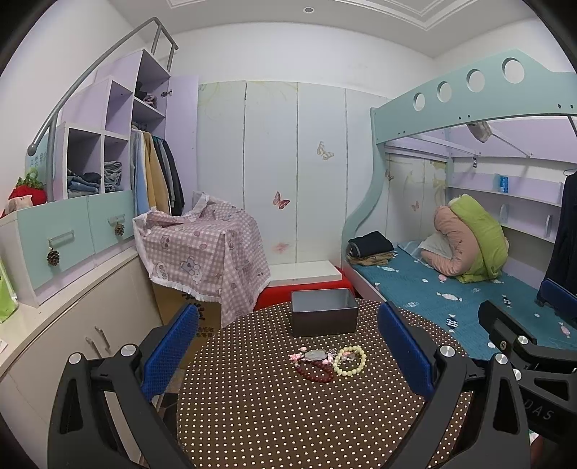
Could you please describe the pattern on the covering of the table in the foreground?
It is dark brown with small, light-coloured polka dots.

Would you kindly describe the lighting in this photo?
Bright and fairly even

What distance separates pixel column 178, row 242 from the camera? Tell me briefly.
Approximately 35.7 in.

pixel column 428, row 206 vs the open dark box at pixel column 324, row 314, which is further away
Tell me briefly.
Pixel column 428, row 206.

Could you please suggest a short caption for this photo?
Robot gripper's view of a bedroom

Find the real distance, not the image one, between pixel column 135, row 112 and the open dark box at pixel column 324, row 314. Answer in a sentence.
I'd say 61.1 in.

